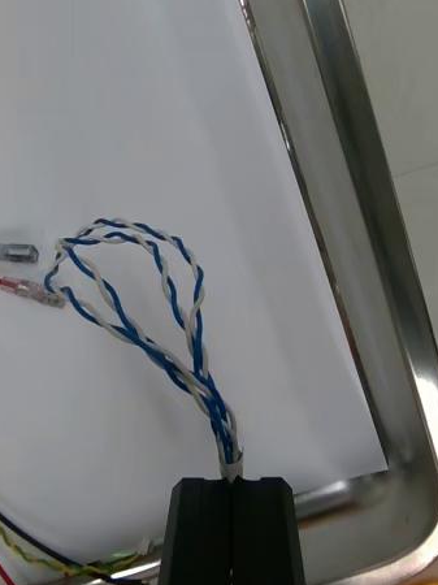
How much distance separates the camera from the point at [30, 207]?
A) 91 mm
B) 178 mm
B
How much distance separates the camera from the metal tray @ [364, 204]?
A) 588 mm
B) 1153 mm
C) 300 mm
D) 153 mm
D
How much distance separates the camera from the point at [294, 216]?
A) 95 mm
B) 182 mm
B
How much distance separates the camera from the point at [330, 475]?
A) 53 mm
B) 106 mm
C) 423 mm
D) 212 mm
D
